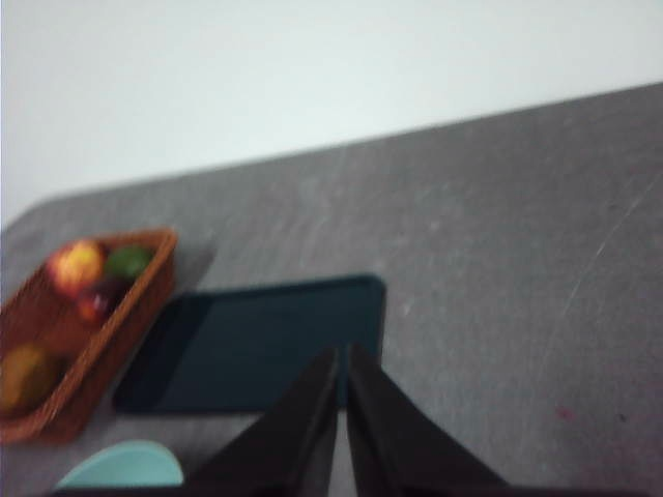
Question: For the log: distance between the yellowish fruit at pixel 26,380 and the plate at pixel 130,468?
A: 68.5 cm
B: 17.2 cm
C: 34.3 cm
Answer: B

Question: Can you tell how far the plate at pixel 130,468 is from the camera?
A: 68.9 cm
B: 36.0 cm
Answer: B

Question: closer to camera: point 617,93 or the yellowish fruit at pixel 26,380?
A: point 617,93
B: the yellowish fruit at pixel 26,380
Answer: B

